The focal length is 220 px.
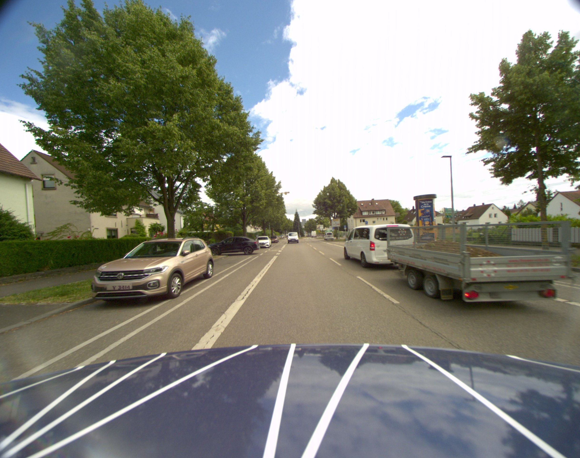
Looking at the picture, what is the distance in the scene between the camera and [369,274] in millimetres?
8357

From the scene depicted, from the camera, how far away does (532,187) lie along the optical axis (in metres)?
9.20

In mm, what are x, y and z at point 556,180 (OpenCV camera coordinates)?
(12336, -2214, 9832)

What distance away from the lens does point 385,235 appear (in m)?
7.18

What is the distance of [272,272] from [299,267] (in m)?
1.78

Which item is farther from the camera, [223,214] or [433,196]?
[223,214]

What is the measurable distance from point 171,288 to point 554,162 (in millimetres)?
15298

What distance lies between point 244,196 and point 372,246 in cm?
2150

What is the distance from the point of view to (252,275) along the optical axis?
8960mm

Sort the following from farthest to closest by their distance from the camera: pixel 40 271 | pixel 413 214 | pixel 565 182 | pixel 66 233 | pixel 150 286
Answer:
pixel 413 214, pixel 66 233, pixel 565 182, pixel 40 271, pixel 150 286

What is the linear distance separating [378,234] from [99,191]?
33.4ft

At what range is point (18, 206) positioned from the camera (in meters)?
16.7

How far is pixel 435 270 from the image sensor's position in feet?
14.5

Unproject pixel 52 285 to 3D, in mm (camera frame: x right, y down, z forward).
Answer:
(-8571, 2038, 7902)

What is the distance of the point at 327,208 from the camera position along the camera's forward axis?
42.8m

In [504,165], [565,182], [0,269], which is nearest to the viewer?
[0,269]

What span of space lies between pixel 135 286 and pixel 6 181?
20837mm

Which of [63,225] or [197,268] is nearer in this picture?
[197,268]

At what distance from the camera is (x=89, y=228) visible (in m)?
23.7

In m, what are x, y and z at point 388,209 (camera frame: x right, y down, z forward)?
(34.68, -6.84, 75.30)

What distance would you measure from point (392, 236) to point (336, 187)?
119 ft

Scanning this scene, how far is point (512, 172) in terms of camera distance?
398 inches
